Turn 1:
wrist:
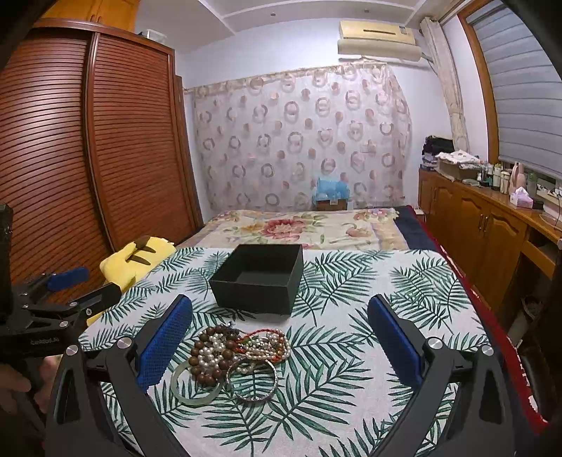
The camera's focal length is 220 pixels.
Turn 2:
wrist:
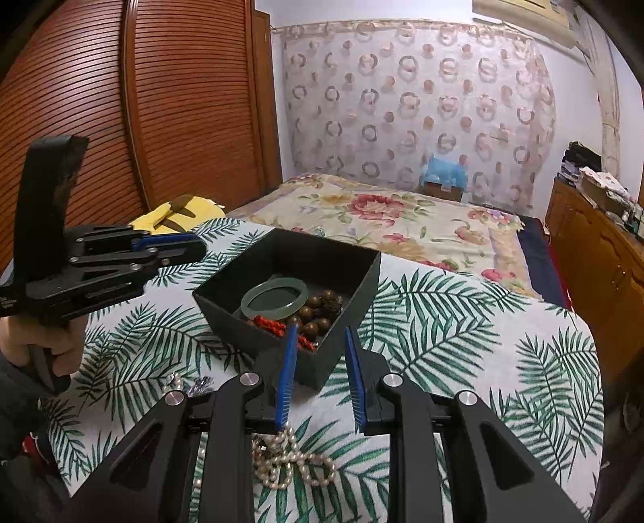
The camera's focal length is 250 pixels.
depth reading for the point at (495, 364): 0.2 meters
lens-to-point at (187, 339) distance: 0.2 meters
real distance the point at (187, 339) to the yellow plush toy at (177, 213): 0.6 meters
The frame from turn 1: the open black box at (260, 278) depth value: 0.4 meters
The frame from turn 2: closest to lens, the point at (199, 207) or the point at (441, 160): The point at (199, 207)
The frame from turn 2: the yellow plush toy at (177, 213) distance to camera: 0.7 meters
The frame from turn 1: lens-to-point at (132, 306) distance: 0.4 meters
